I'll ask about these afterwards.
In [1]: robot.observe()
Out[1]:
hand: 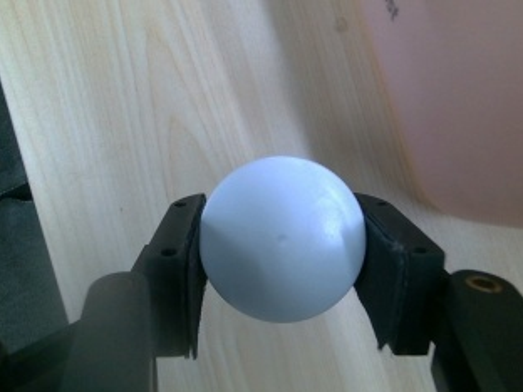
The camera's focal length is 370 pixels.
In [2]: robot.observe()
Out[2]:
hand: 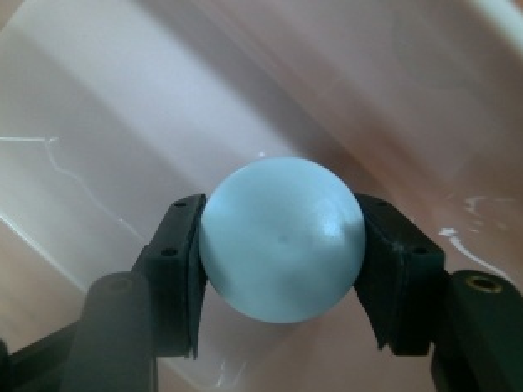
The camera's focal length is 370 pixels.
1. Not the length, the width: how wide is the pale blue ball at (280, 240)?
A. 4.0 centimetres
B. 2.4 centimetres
A.
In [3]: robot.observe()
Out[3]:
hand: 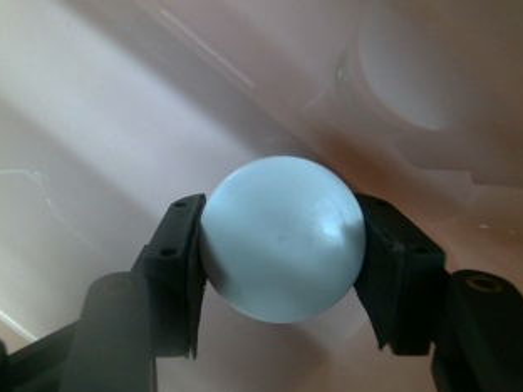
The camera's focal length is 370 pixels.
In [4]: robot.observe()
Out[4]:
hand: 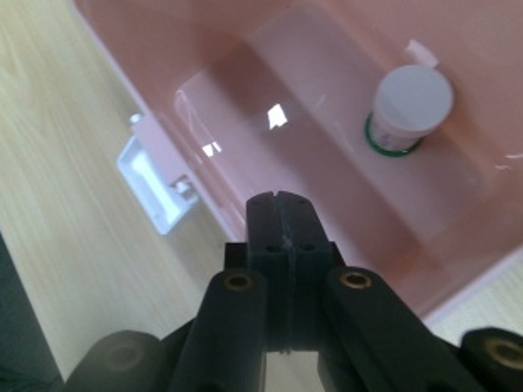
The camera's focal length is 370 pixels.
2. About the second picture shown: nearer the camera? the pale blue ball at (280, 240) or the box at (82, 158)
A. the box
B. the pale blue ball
B.
